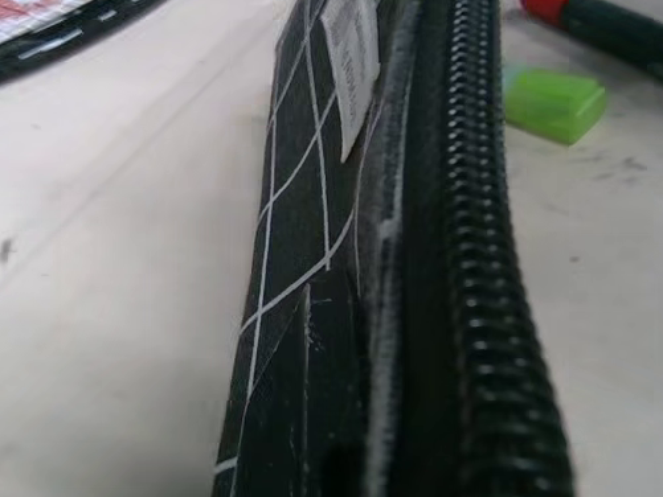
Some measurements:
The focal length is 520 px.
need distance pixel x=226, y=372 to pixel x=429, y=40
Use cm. 11.0
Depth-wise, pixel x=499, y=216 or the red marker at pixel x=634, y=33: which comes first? pixel x=499, y=216
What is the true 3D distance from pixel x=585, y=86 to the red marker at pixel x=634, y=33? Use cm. 4.8
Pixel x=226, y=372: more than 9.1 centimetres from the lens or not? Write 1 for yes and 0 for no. 1
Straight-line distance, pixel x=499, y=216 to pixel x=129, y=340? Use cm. 13.9
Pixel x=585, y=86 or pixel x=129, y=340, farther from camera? pixel x=585, y=86
